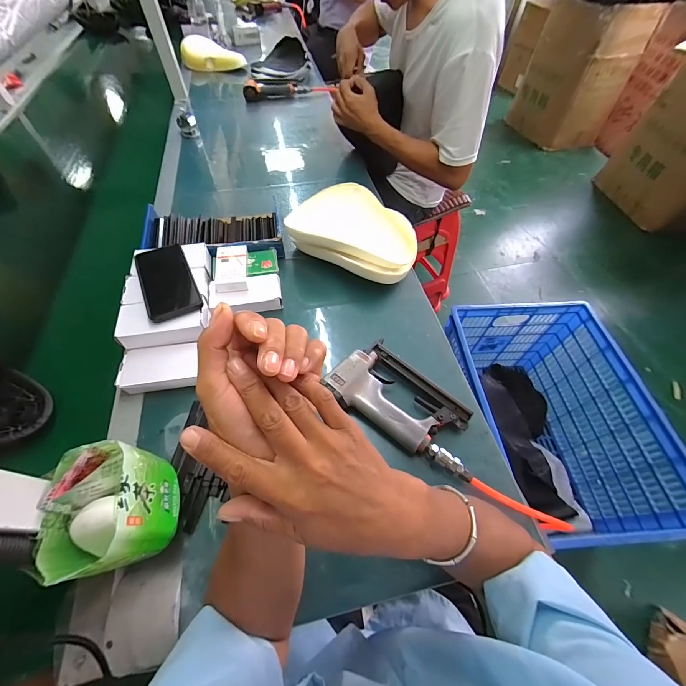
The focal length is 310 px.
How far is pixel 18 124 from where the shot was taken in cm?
109.3

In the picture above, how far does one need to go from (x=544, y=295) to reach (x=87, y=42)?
2.88 m

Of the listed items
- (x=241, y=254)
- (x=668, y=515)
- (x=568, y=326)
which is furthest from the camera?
(x=568, y=326)

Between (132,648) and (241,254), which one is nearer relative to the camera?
(132,648)

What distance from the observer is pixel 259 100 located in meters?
1.16

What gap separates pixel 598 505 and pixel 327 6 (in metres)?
2.75

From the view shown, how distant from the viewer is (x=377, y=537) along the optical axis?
0.634ft

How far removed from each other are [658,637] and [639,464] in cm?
50.6

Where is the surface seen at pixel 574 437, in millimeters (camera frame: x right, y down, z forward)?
(856, 350, 1139)

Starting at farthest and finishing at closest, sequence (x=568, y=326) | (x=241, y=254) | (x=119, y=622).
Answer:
(x=568, y=326) > (x=241, y=254) > (x=119, y=622)

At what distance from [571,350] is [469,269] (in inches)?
35.19

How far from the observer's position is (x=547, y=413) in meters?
1.24

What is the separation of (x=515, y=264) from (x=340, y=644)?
1.90 meters

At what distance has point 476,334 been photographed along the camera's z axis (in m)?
1.14

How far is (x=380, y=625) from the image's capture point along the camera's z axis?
0.48 m

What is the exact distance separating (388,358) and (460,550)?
0.925 ft

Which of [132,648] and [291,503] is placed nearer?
[291,503]

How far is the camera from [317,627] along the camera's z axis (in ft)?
1.51

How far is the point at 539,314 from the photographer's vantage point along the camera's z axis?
42.52 inches

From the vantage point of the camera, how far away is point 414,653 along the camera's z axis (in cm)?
30.7

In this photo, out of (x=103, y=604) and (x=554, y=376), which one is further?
(x=554, y=376)

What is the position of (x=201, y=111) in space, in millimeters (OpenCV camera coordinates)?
(-806, -1320, 1757)

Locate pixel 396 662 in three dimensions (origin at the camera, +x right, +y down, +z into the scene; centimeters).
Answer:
(5.7, 34.3, 33.0)
